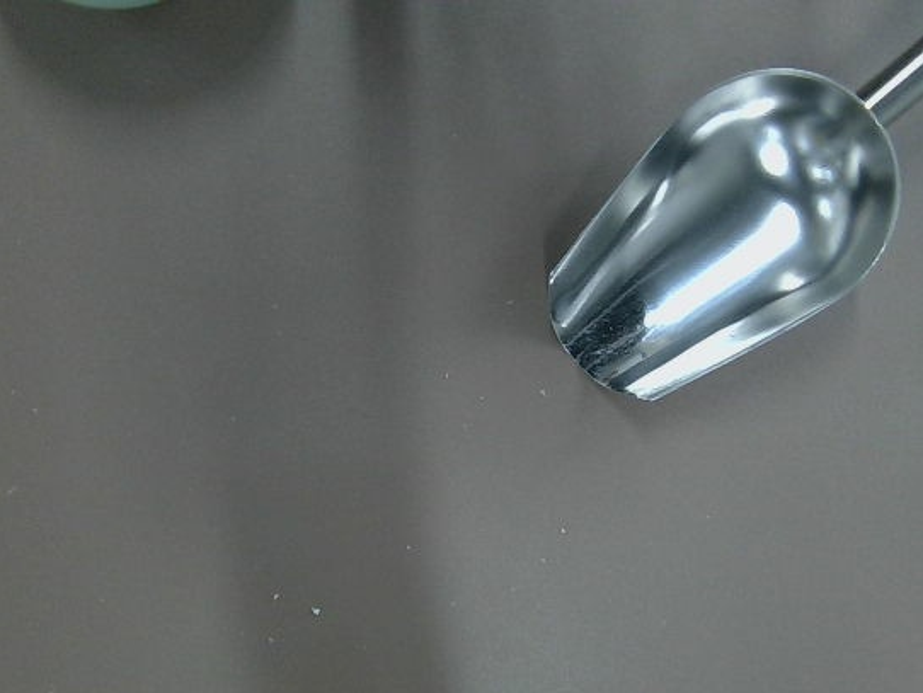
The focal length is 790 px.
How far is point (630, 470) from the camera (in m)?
0.353
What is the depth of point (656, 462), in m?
0.353
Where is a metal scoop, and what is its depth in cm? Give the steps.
Position in the image: (753, 213)
Edge pixels: (715, 90), (880, 255)
Size in the image = sqrt((880 - 715)**2 + (255 - 90)**2) = 233 px
Physical size ~ 9.4 cm
Depth = focal length * physical size / size in the image = 790 * 9.4 / 233 = 31.9 cm
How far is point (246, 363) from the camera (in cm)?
35.5
